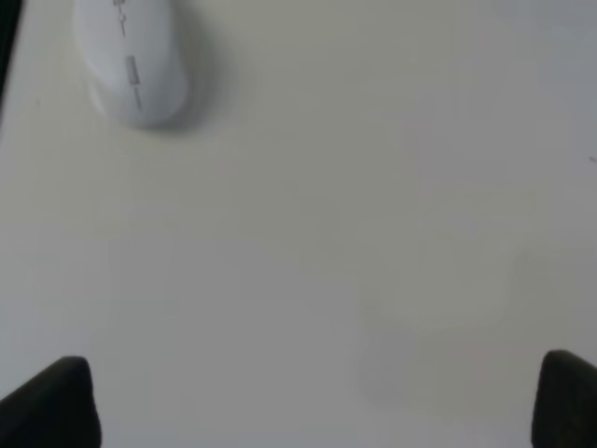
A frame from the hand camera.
The depth of the mouse @ column 130, row 65 is 35.1 cm.
Straight-line distance, point column 439, row 225 to the mouse @ column 130, row 65: 22.5 cm.
Along the camera's viewing axis, point column 33, row 63 is 37.0 cm out.
The range from the camera to point column 424, row 425 is 36.8 cm.
The camera sees point column 539, row 370 at a depth of 10.5 cm.
The photo places point column 481, row 273 at a depth of 38.7 cm.
Relative to the camera, point column 118, row 262 sits at a depth of 35.8 cm.
The real-world distance between point column 424, row 425 and point column 539, row 370 is approximately 28.5 cm.
